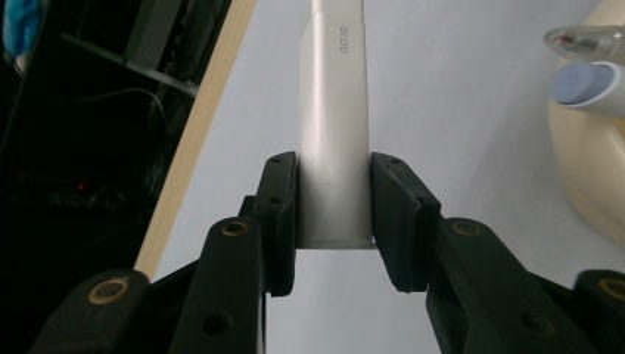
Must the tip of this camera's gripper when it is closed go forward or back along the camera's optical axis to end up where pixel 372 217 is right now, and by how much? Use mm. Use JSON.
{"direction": "back", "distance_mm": 24}

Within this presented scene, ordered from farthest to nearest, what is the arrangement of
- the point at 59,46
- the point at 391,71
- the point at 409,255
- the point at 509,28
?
the point at 59,46 → the point at 391,71 → the point at 509,28 → the point at 409,255

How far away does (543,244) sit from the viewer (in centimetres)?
17.5

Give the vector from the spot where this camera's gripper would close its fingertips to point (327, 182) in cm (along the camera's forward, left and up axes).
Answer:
(-2.7, 0.5, 0.6)

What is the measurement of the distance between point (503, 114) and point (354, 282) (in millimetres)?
154

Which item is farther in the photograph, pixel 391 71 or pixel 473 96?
pixel 391 71

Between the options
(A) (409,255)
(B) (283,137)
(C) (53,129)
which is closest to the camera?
(A) (409,255)

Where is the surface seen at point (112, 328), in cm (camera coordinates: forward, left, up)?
(5.0, 3.1, -2.4)

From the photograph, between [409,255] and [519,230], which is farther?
[519,230]

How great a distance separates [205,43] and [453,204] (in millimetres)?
1777

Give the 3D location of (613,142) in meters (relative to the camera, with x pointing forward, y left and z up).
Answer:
(0.091, -0.086, 0.010)

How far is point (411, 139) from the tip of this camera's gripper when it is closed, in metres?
0.140

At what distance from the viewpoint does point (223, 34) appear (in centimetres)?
45.6

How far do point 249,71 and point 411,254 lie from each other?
344 millimetres

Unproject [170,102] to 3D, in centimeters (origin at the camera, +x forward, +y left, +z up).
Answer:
(153.7, 68.7, 36.0)

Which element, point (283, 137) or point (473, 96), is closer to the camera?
point (473, 96)

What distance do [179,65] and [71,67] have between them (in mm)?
623

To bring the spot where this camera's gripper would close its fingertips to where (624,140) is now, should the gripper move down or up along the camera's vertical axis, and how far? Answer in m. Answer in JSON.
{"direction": "up", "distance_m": 0.018}

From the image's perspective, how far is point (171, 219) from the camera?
0.456m

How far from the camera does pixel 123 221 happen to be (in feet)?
4.599

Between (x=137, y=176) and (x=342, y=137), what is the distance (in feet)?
6.053

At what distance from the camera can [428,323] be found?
0.204 meters

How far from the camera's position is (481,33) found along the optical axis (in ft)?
0.706

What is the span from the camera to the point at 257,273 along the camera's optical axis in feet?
0.191

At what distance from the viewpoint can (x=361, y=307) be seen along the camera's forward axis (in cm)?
23.5

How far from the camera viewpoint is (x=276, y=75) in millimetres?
339

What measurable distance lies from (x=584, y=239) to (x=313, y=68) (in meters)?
0.171
